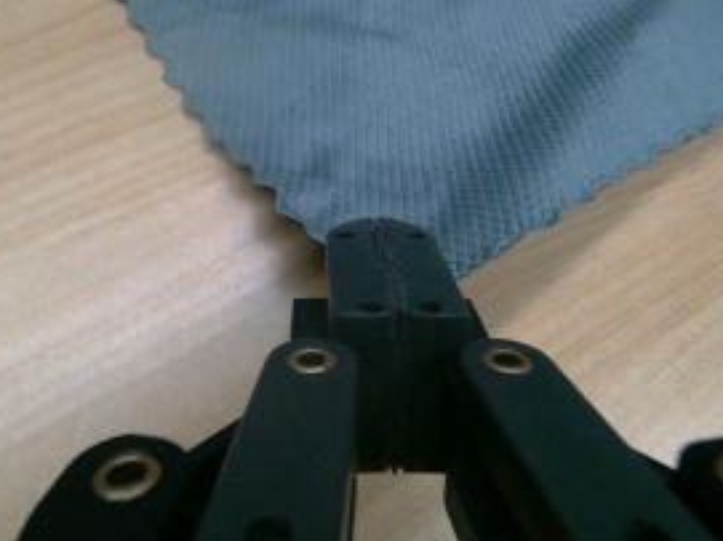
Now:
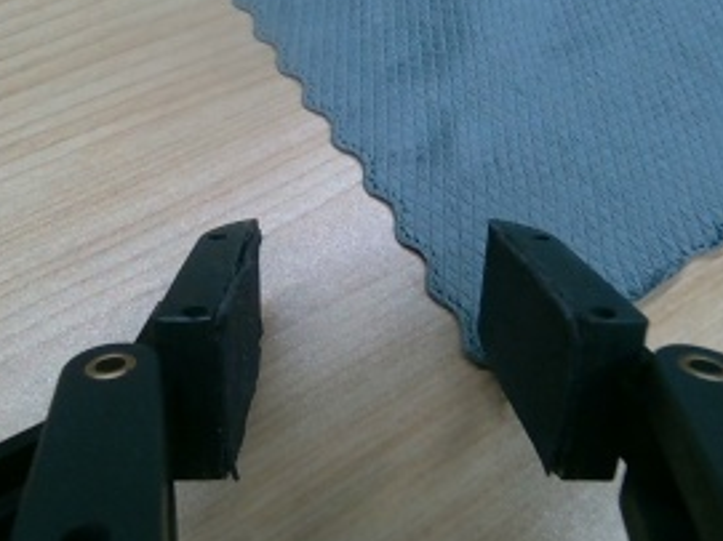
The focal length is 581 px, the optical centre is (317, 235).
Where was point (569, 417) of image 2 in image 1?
on the gripper
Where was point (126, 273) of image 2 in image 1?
[97, 371]
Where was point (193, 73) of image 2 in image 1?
[154, 168]
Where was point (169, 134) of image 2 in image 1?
[133, 231]
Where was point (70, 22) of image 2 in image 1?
[36, 114]
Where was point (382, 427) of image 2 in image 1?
hidden
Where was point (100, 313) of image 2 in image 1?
[73, 411]
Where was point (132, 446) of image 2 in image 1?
on the gripper
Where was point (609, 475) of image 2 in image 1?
on the gripper
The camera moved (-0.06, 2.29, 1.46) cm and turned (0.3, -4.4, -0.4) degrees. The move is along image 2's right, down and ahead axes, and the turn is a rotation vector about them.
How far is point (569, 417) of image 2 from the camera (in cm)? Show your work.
In image 1: it moves with the camera, so can't triangulate
Depth ≈ 7.1 cm
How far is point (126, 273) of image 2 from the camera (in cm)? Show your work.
In image 1: (97, 371)
Lens distortion: small
Corrected for the turn = (97, 371) rotated by (-0.3, 4.4, 0.4) degrees = (146, 369)
Shift in y = 369 - 273 = 96 px
Pixels from centre = 369 - 235 = 134 px
Depth = (focal length * move down - pixels from centre * move ahead) / shift = (581 * 2.29 - 134 * 1.46) / 96 = (1330.49 - 195.64) / 96 = 1134.85 / 96 = 11.8 cm
